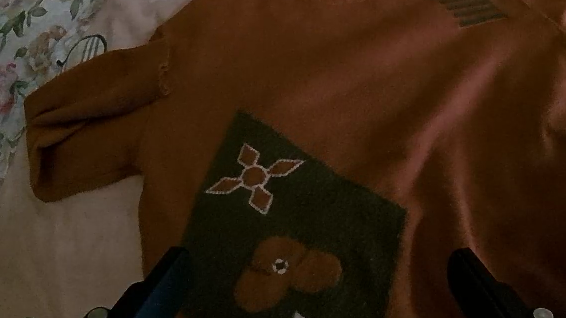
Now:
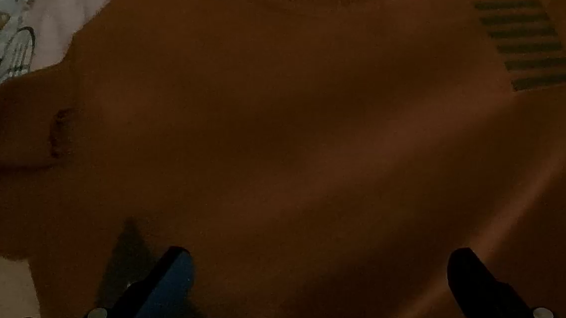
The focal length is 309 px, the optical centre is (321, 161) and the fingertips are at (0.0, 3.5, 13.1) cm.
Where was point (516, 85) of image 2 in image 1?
[462, 24]
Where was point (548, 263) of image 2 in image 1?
[508, 104]
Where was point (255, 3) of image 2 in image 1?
out of view
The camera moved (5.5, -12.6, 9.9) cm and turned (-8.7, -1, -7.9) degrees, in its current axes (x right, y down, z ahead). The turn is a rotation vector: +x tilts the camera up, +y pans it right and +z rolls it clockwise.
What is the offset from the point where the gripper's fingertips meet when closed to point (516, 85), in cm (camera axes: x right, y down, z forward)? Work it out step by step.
Same point in image 1: (462, 24)
Lens distortion: too large to triangulate
Depth: about 17.6 cm
Right of the camera: about 13.4 cm
Down from the camera: about -5.2 cm
From the fingertips = (right, down, depth) - fingertips = (13.4, -5.2, 17.6) - (0.0, 3.5, 13.1) = (13.4, -8.7, 4.5) cm
Is that point where the fingertips would close? no
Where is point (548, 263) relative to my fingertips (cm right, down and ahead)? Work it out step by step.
Same point in image 1: (508, 104)
Lens distortion: too large to triangulate
Depth: about 13.7 cm
Right of the camera: about 13.2 cm
Down from the camera: about 5.9 cm
From the fingertips = (right, down, depth) - fingertips = (13.2, 5.9, 13.7) - (0.0, 3.5, 13.1) = (13.2, 2.4, 0.6) cm
Is that point where the fingertips would close? no
